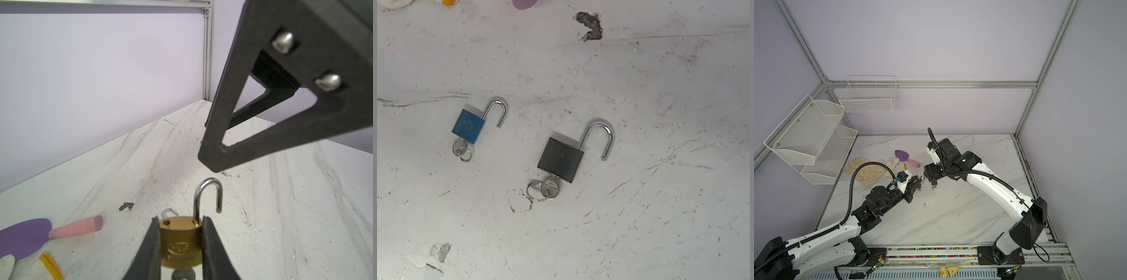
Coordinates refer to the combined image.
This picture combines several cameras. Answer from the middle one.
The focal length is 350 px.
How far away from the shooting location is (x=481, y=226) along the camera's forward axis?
32.5 cm

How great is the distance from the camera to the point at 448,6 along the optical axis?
35.1cm

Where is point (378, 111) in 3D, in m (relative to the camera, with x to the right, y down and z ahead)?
(-0.192, -0.028, 0.333)

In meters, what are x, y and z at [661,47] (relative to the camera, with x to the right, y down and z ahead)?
(0.080, -0.078, 0.357)

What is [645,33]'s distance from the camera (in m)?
0.358

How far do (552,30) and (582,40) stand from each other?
29mm

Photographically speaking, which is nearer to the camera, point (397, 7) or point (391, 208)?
point (391, 208)

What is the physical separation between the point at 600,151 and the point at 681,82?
8.7 centimetres

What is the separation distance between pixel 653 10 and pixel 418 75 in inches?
9.08

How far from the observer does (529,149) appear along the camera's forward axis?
33.8cm

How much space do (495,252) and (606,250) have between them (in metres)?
0.095

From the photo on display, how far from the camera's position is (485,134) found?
13.28 inches

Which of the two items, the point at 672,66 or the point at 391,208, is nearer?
the point at 391,208

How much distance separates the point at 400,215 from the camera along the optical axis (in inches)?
12.64

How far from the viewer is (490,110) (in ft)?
1.117

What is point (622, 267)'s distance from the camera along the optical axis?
329 millimetres
